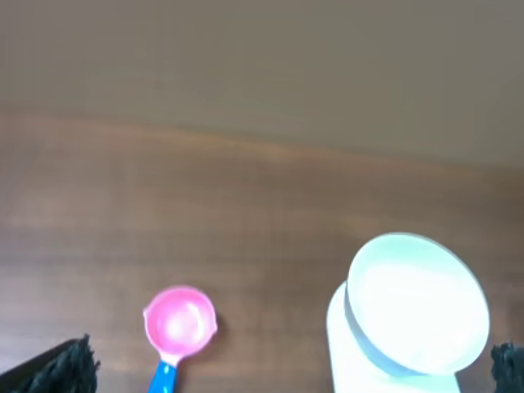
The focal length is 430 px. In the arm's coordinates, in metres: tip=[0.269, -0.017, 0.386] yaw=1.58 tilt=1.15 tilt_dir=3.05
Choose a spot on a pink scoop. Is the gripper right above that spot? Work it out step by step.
Pink scoop: at (181, 325)
Going straight down, the gripper lands: below the picture
Offset right in the picture: about -0.059 m
Offset up in the picture: about 0.179 m
Picture right, in the arm's axes = (cos(yaw), sin(yaw)) = (cos(1.58), sin(1.58)) = (-0.009, 1.000)
Picture up, in the arm's axes = (-sin(yaw), cos(yaw)) = (-1.000, -0.009)
Move = offset right * picture right + offset up * picture up = -0.059 * (-0.009, 1.000) + 0.179 * (-1.000, -0.009) = (-0.178, -0.061) m
Target = tip + move = (0.269, -0.017) + (-0.178, -0.061) = (0.091, -0.078) m
Length of the move = sqrt((-0.178)^2 + (-0.061)^2) = 0.188 m
Lined up (within 0.02 m)? 0.188 >= 0.02, so no
